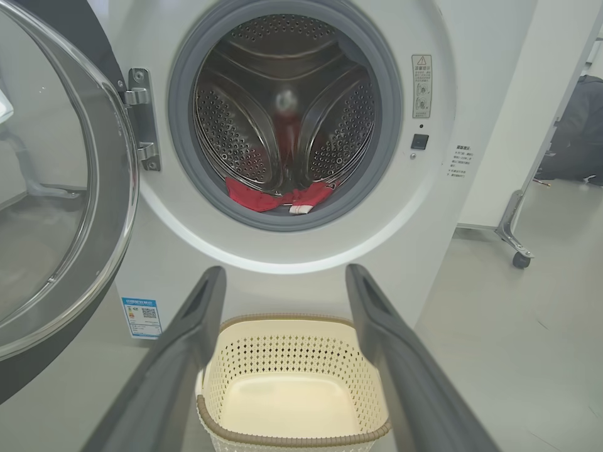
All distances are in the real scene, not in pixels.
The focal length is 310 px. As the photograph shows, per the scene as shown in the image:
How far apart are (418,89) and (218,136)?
29.0cm

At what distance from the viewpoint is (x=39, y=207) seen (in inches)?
10.71

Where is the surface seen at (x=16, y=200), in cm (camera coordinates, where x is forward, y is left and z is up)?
(25.0, 25.3, 2.3)

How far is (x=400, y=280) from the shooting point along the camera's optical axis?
0.559m

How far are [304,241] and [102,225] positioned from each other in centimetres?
29.9

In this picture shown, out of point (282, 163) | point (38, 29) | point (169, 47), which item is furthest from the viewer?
point (282, 163)

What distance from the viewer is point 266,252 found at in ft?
1.697

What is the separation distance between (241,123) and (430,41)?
0.274 meters

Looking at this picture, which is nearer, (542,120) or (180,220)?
(180,220)

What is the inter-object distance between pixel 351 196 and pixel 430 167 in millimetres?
118

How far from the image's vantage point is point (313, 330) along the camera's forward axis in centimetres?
55.3

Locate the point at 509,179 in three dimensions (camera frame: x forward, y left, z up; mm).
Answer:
(1122, -736, 165)

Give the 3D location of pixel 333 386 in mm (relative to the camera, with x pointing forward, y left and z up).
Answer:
(579, -62, -310)

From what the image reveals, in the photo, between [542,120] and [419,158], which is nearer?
[419,158]

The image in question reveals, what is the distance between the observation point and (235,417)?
0.474 m

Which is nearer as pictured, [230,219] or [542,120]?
[230,219]

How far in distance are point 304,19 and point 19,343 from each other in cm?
48.3

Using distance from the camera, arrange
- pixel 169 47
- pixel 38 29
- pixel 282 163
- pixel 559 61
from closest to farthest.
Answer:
pixel 38 29, pixel 169 47, pixel 282 163, pixel 559 61

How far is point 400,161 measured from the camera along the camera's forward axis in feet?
1.506

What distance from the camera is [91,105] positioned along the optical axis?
0.272m

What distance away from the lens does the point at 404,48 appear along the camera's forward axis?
1.281 feet

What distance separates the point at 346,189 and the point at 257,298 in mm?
243

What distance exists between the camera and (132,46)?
372mm
